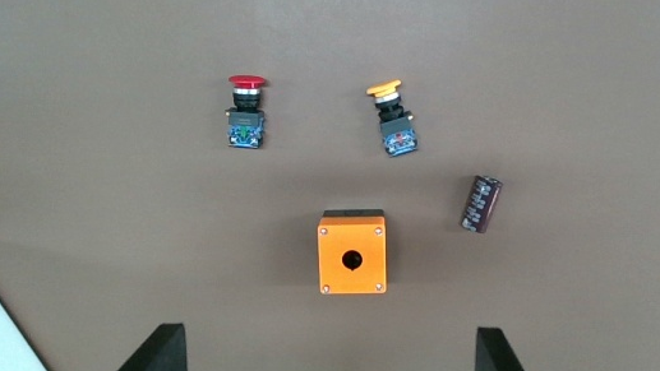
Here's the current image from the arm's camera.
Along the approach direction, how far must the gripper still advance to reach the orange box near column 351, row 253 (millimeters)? 378 mm.
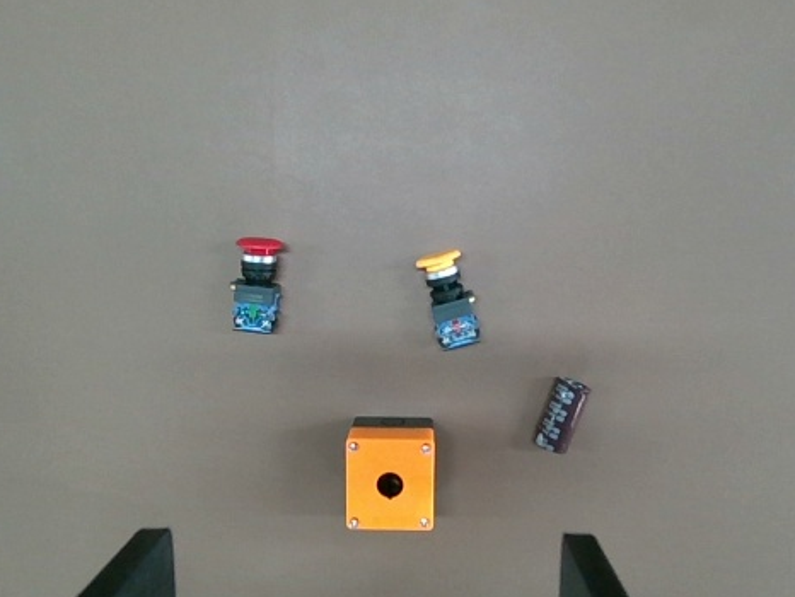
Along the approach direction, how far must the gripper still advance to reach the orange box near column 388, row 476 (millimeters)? 382 mm.
